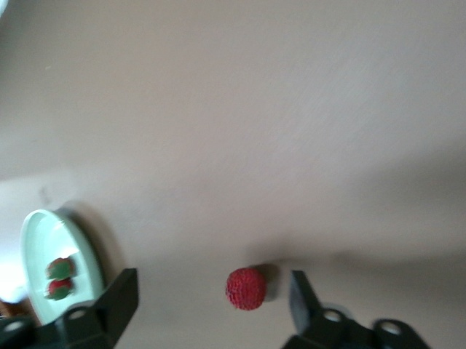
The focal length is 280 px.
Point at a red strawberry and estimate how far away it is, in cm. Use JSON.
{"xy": [246, 285], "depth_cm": 21.7}
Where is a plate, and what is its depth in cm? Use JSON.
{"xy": [51, 236], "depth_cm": 42.9}
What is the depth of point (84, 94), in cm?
34.0
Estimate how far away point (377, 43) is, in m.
0.170
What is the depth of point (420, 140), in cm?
16.5
